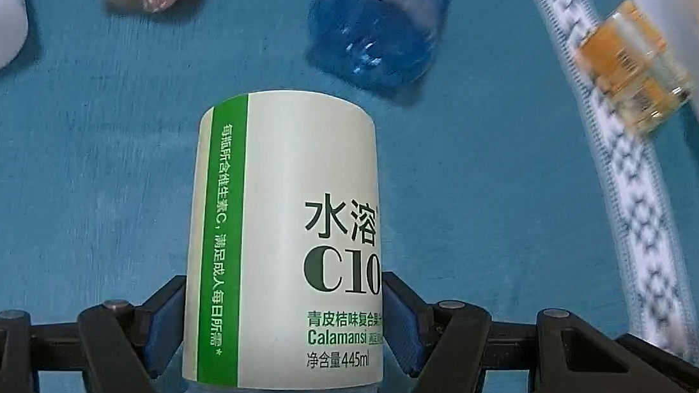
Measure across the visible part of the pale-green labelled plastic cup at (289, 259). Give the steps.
Actual size ≈ 5.3 cm
Endpoints: (187, 259), (381, 259)
Apparent size = 381 - 187 = 194 px
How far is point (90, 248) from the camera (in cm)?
19.8
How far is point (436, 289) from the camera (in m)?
0.21
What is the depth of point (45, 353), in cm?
9.1
